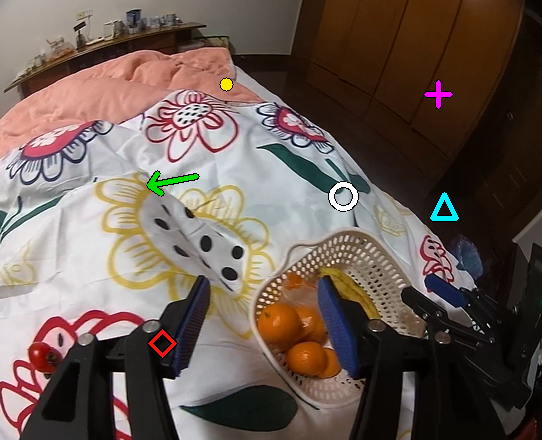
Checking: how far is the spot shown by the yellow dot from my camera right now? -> ~686 millimetres
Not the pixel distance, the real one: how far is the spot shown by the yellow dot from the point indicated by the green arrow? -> ~588 millimetres
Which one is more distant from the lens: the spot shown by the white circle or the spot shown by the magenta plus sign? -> the spot shown by the magenta plus sign
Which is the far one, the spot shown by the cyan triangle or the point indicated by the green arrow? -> the spot shown by the cyan triangle
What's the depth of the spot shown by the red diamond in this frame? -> ~72 millimetres
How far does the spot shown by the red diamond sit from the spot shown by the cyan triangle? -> ~1953 millimetres
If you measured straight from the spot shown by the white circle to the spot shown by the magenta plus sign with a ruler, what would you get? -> ~1445 millimetres
